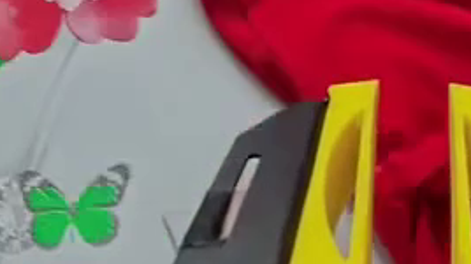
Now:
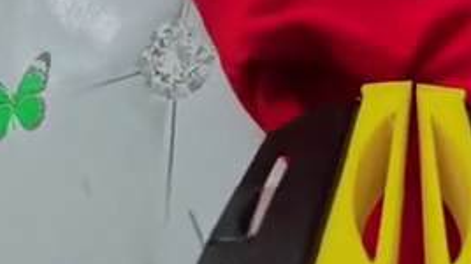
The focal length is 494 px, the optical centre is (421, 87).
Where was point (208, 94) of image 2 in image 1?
hidden
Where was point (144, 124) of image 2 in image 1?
hidden
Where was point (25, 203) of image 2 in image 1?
out of view
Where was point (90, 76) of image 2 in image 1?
[182, 201]
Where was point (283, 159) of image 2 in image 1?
moved
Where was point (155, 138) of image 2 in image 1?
out of view
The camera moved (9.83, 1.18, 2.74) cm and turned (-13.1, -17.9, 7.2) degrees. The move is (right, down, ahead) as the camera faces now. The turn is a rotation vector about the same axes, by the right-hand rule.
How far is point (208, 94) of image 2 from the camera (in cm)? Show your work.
Same point in image 1: hidden, so can't triangulate
Estimated depth ≈ 16.5 cm
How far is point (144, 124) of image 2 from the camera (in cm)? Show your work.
Same point in image 1: hidden, so can't triangulate
Estimated depth ≈ 16.3 cm
